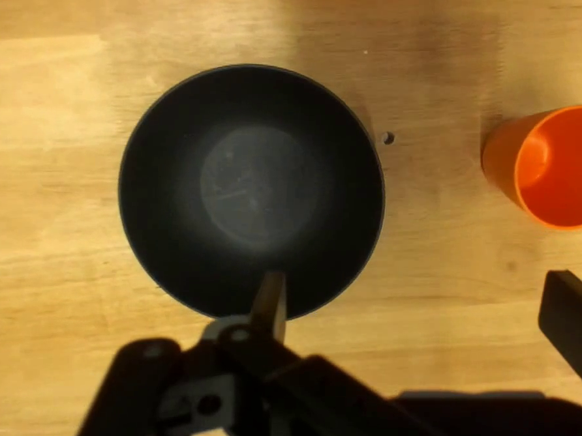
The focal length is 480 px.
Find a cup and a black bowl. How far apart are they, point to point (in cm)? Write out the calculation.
Cup: at (558, 152), depth ≈ 37.4 cm
Black bowl: at (250, 176), depth ≈ 37.2 cm
Difference across the image ≈ 24.0 cm
Depth difference = 37.4 − 37.2 = 0.2 cm
Total distance = √(difference across the image² + depth difference²) = √(24.0² + 0.2²) = 24.0 cm
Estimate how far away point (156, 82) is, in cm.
35.4
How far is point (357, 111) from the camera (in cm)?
36.7
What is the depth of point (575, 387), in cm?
43.8
